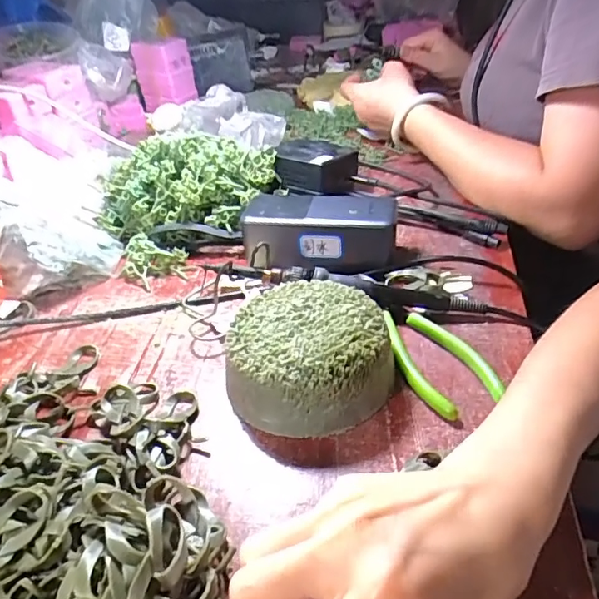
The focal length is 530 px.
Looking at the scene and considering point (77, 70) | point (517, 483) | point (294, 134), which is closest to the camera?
point (517, 483)

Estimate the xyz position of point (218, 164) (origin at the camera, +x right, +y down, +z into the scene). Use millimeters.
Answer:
(-75, -125, 487)

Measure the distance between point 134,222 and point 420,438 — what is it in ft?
1.091

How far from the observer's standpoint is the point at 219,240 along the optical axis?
484mm

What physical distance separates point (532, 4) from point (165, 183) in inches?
15.27

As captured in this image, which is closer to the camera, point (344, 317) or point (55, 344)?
point (344, 317)

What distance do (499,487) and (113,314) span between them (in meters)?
0.323

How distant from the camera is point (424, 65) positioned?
2.503 feet

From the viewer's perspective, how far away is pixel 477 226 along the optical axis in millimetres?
471

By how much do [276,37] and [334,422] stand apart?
101.5 centimetres

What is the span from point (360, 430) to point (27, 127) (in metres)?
0.490

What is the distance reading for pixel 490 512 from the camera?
0.199 m

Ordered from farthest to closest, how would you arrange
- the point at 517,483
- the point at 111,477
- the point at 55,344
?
1. the point at 55,344
2. the point at 111,477
3. the point at 517,483

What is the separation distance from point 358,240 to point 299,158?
0.453 ft

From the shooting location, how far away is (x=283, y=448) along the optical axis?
1.023 ft

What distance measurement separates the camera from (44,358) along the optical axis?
0.395m

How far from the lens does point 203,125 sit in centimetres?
74.1

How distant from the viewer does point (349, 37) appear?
3.302 feet

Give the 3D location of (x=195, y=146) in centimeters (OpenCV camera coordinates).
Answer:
(-10.1, -14.8, 50.6)

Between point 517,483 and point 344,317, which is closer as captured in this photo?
point 517,483

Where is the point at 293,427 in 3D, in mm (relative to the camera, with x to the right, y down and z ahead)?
(-4, 76, 313)

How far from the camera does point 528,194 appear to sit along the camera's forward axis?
1.557 ft

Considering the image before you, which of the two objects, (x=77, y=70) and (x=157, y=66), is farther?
(x=157, y=66)
